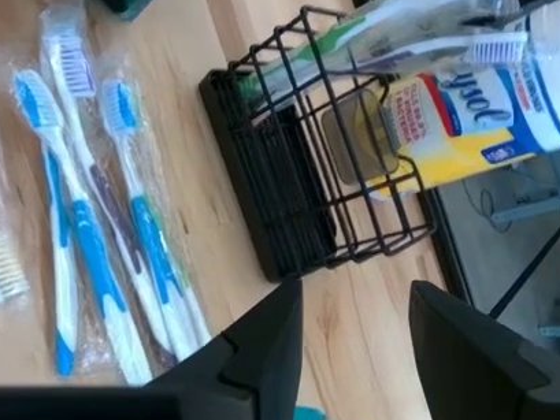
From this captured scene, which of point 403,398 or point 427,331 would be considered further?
point 403,398

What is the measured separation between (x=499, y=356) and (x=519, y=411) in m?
0.01

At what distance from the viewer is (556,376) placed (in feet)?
0.19

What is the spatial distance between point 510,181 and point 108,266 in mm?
3713

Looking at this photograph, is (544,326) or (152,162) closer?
(152,162)

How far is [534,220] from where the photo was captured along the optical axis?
12.099 feet

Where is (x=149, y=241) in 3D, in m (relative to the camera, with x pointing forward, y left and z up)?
(0.246, 0.070, -0.017)

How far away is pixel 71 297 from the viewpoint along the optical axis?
0.22 m

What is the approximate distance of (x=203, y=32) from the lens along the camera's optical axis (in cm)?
33.8

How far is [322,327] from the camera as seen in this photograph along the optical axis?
34.4 centimetres

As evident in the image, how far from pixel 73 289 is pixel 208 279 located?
85 millimetres

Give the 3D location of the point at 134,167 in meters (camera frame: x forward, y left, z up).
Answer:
(0.251, 0.079, 0.023)

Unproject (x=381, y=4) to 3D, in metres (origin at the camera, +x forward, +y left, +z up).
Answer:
(0.216, -0.050, 0.100)

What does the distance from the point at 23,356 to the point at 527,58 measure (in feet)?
1.14

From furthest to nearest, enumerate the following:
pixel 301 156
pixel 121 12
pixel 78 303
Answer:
pixel 301 156 > pixel 121 12 > pixel 78 303

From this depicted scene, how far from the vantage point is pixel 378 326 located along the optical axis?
39.5cm

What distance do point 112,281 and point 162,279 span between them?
1.02 inches

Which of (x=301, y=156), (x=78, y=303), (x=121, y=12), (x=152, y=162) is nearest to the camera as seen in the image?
(x=78, y=303)

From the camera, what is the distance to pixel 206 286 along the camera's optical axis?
11.15 inches

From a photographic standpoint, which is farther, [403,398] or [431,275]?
[431,275]

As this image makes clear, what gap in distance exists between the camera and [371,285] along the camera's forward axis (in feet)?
1.32

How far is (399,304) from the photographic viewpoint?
425mm

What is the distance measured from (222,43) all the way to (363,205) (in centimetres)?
19.1
